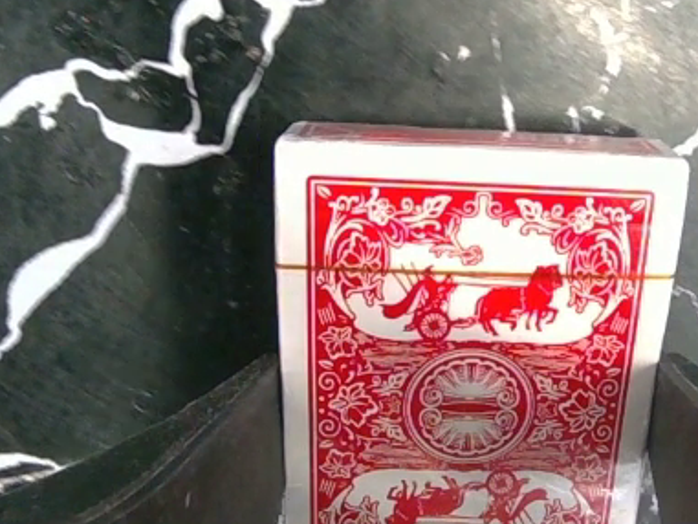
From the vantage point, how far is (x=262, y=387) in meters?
0.13

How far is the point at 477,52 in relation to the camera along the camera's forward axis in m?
0.14

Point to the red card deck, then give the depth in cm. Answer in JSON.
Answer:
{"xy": [464, 387], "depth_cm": 13.3}

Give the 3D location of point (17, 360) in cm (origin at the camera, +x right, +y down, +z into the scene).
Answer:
(-6.1, 1.8, 16.0)

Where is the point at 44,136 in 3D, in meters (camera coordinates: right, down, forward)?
(-0.050, -0.021, 0.144)

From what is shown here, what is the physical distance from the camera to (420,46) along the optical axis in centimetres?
13.6

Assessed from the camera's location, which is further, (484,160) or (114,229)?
(114,229)

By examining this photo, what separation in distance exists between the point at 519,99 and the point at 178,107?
59 mm

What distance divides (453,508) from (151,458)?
0.207 feet

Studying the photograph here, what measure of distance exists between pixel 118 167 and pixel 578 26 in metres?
0.08

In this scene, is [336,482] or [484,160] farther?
[336,482]

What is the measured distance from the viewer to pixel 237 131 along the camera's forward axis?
0.467 feet

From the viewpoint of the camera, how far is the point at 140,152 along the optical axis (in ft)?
0.47

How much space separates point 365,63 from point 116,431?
8.7cm

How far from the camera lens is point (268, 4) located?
0.14m

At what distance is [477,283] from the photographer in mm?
126

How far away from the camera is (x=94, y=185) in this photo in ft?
0.48
